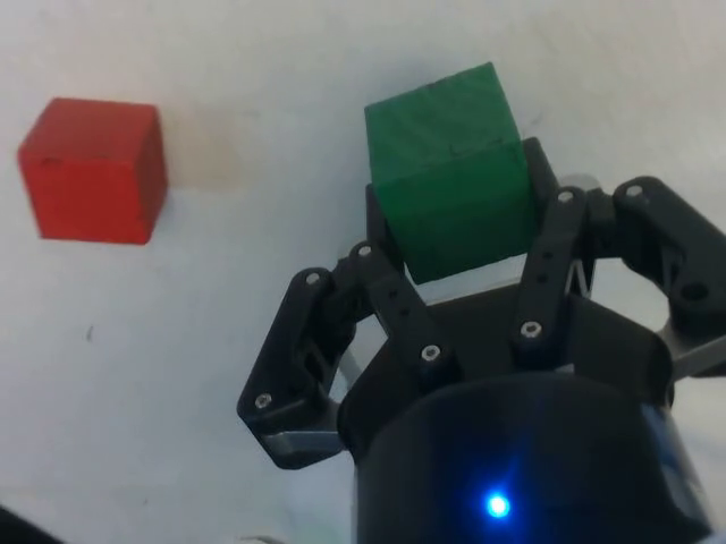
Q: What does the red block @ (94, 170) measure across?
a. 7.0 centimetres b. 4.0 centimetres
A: a
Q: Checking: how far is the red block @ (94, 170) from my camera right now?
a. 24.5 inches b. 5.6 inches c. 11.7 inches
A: c
